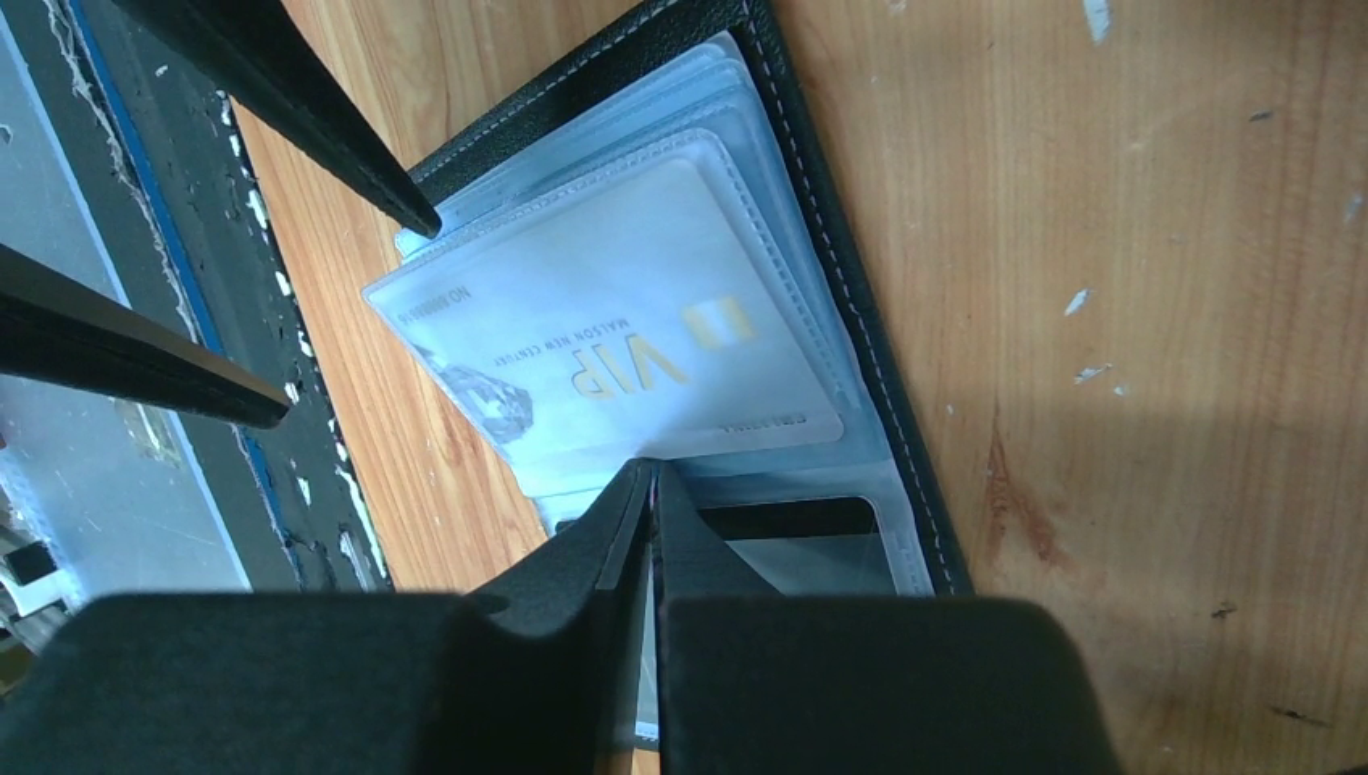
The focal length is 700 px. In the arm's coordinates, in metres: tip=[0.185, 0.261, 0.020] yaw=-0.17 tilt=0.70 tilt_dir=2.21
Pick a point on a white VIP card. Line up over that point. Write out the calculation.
White VIP card: pixel (591, 323)
Where the gripper would land: (662, 464)
Offset right in the image: about -0.004 m
Offset up in the image: about 0.037 m
Image right, in the arm's axes = (cos(yaw), sin(yaw)) = (cos(-0.17), sin(-0.17)) = (0.986, -0.169)
Image up, in the arm's axes = (-sin(yaw), cos(yaw)) = (0.169, 0.986)
Move = offset right * image right + offset up * image up = -0.004 * (0.986, -0.169) + 0.037 * (0.169, 0.986) = (0.002, 0.037) m
New position = tip + move = (0.185, 0.261) + (0.002, 0.037) = (0.187, 0.298) m
Distance to move = sqrt(0.002^2 + 0.037^2) = 0.037 m
Already lined up (within 0.02 m)? 0.037 >= 0.02, so no
